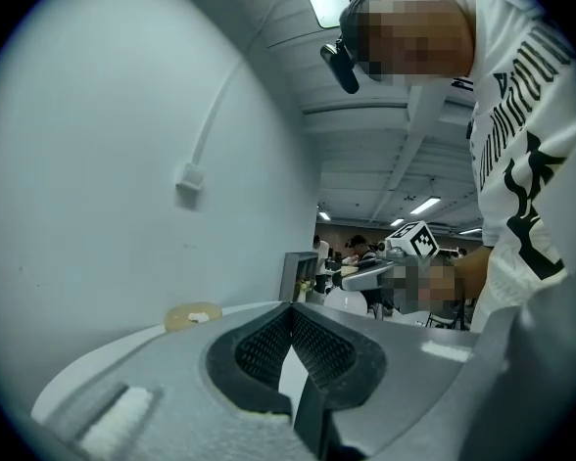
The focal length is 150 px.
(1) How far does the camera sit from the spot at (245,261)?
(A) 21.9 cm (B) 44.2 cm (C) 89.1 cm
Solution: (C) 89.1 cm
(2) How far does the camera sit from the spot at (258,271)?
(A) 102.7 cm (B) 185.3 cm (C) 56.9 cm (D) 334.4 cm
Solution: (A) 102.7 cm
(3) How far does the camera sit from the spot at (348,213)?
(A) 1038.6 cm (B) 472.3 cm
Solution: (B) 472.3 cm
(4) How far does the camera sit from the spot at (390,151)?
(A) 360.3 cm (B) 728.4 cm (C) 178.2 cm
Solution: (C) 178.2 cm
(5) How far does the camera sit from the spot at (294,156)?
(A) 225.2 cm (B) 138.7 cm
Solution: (B) 138.7 cm
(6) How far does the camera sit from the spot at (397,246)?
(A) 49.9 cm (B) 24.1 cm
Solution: (B) 24.1 cm
